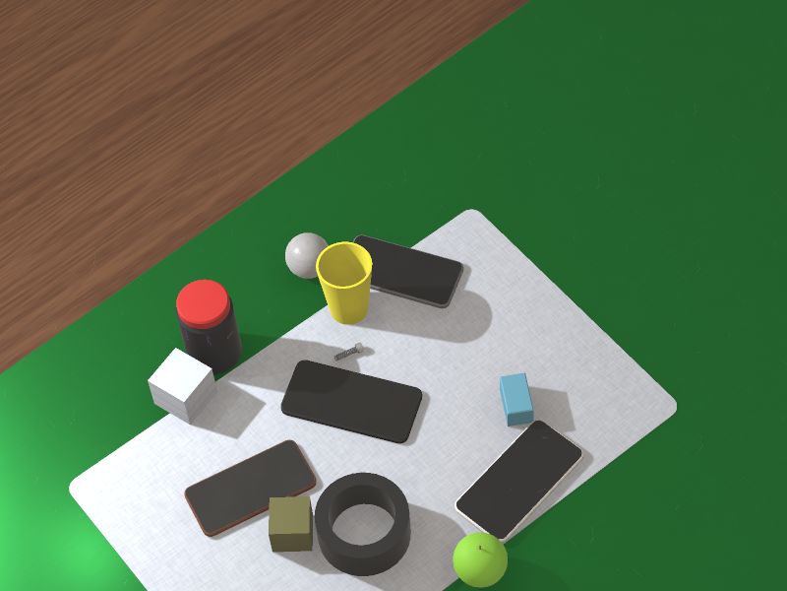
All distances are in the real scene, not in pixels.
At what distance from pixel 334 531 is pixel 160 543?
202 mm

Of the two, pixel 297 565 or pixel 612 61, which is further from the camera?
pixel 612 61

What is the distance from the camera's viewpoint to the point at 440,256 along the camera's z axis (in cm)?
241.8

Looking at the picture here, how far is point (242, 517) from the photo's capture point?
2.229 metres

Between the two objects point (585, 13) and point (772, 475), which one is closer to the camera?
point (772, 475)

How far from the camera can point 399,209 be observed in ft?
8.109

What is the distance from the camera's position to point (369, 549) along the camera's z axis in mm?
2156

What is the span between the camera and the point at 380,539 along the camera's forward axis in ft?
7.266

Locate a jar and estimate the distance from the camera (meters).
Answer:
(209, 325), 2.253 meters

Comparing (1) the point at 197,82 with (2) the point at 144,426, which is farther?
(1) the point at 197,82

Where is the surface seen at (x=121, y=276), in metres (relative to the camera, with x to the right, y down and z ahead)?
(-0.492, -0.035, 3.476)

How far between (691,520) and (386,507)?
351 millimetres

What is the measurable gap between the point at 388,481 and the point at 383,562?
94 millimetres

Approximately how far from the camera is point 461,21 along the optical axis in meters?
3.771

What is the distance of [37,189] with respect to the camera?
11.784ft

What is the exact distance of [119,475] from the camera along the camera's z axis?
7.468 feet

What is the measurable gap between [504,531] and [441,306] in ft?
1.041

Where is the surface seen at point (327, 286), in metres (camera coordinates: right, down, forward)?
(-0.079, -0.011, 2.300)
